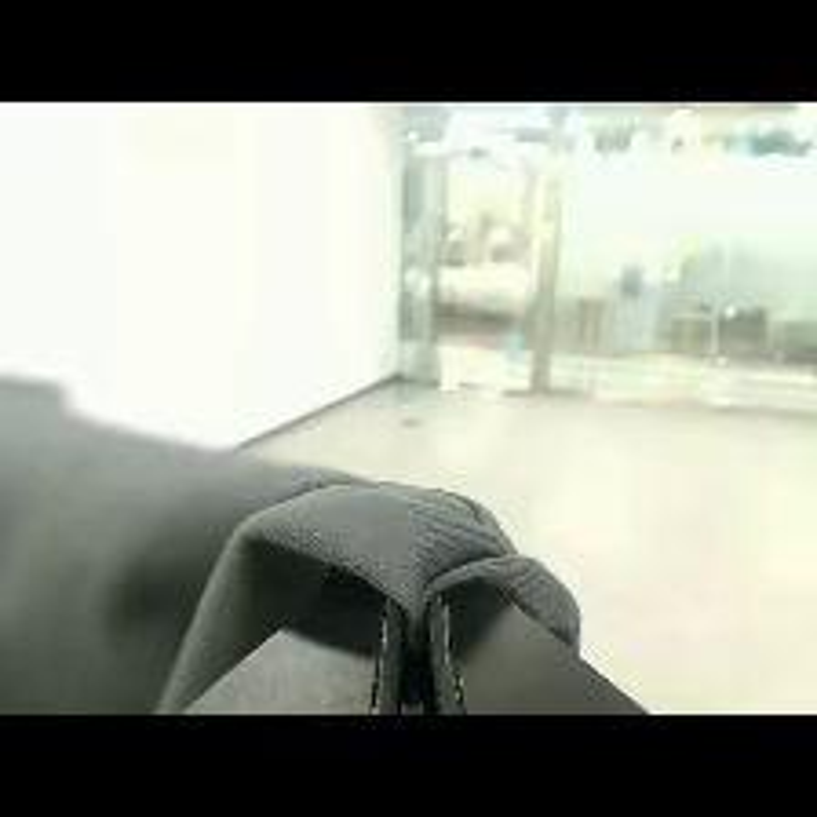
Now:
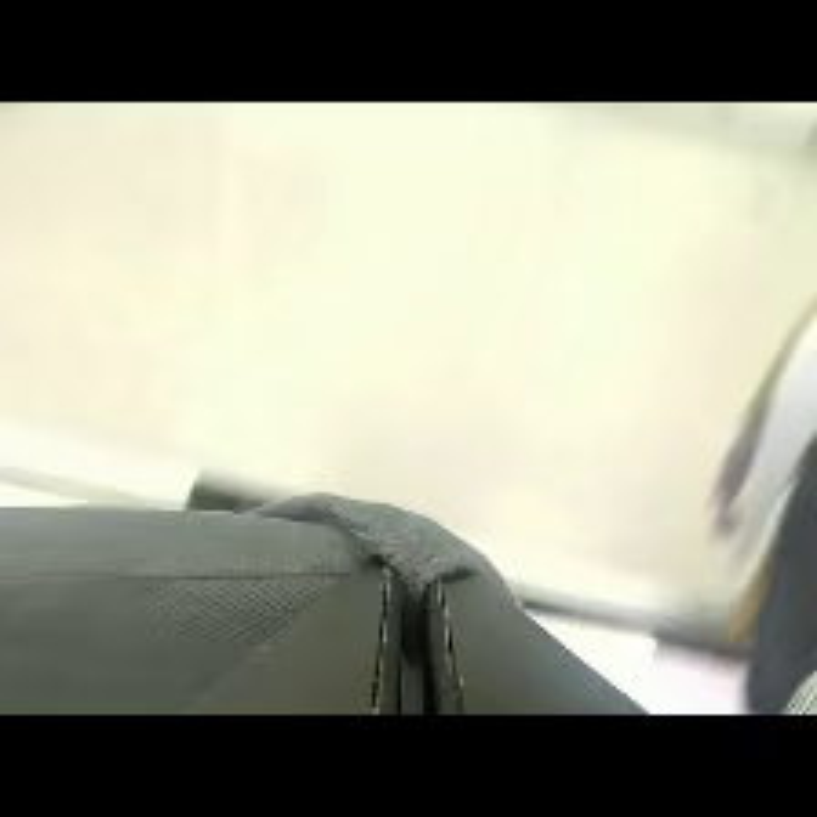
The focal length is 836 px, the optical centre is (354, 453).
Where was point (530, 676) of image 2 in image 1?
on the gripper
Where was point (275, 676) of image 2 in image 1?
on the gripper
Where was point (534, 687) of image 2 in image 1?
on the gripper
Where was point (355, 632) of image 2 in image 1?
on the gripper
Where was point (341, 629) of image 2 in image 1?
on the gripper
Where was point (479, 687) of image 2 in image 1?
on the gripper
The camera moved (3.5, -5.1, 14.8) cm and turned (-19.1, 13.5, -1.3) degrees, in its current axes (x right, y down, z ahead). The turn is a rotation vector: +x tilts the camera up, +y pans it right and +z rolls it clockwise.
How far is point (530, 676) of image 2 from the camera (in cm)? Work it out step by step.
Same point in image 1: it moves with the camera, so can't triangulate
Estimated depth: about 10.8 cm
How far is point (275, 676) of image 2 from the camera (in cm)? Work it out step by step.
Same point in image 1: it moves with the camera, so can't triangulate
Estimated depth: about 10.8 cm
